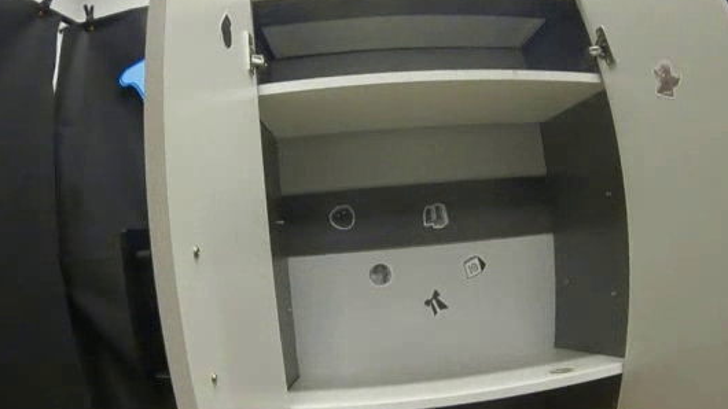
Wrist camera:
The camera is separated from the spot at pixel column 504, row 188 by 75.9 cm.
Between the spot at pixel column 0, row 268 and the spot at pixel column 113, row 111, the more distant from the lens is the spot at pixel column 113, row 111.
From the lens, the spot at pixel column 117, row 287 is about 86.9 cm away.
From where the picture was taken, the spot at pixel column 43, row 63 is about 80.6 cm away.
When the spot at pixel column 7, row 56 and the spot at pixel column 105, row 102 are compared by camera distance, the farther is the spot at pixel column 105, row 102.
